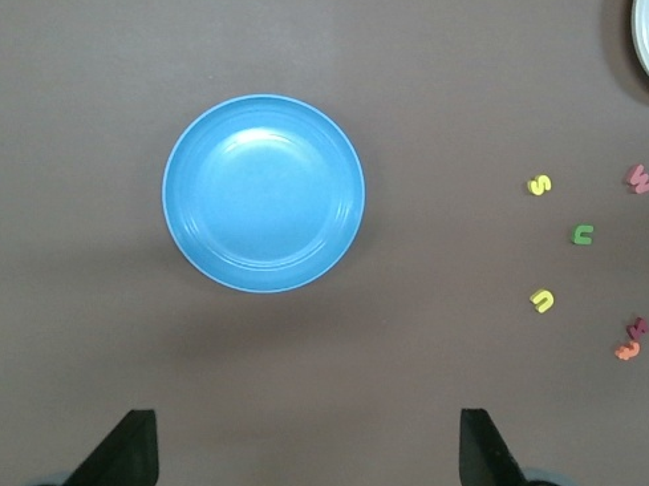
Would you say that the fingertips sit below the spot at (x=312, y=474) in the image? No.
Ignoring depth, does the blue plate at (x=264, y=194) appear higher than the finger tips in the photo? Yes.
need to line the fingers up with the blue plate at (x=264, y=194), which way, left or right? Should be left.
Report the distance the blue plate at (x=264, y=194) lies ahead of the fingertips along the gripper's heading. 14 in in the pointing direction.
